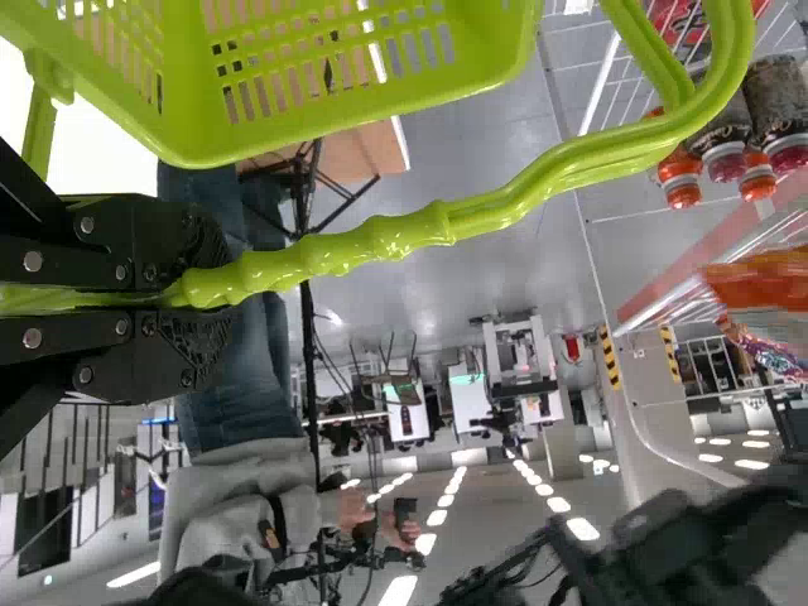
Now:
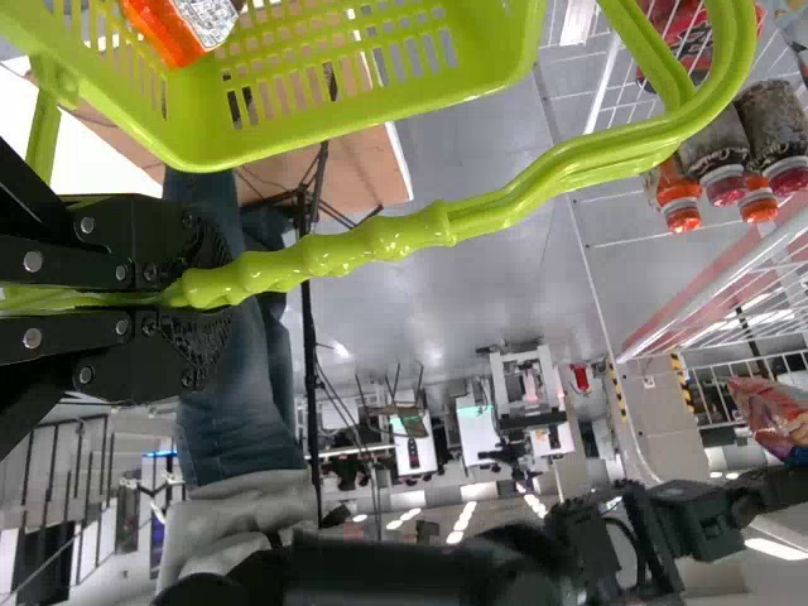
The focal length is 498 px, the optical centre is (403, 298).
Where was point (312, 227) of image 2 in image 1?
[309, 198]
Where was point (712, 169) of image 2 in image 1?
[714, 146]
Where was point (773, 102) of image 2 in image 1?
[778, 79]
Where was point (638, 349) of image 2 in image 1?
[634, 323]
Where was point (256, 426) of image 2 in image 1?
[256, 394]
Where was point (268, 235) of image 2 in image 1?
[265, 206]
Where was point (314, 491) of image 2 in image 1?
[313, 458]
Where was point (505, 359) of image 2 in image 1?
[498, 328]
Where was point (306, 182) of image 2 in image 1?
[303, 151]
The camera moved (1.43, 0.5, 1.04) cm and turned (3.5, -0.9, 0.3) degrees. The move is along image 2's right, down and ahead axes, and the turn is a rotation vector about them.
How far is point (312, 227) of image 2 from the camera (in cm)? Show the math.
In image 1: (309, 198)
Lens distortion: small
Without the rotation = (309, 198) rotated by (-3.5, 0.9, -0.3) degrees = (318, 230)
Shift in x = 318 - 312 = 6 px, too small to triangulate
Depth ≈ 142.2 cm
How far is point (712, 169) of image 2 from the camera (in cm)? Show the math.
In image 1: (714, 146)
Lens distortion: small
Without the rotation = (714, 146) rotated by (-3.5, 0.9, -0.3) degrees = (719, 176)
Shift in x = 719 - 712 = 7 px, too small to triangulate
Depth ≈ 55.6 cm
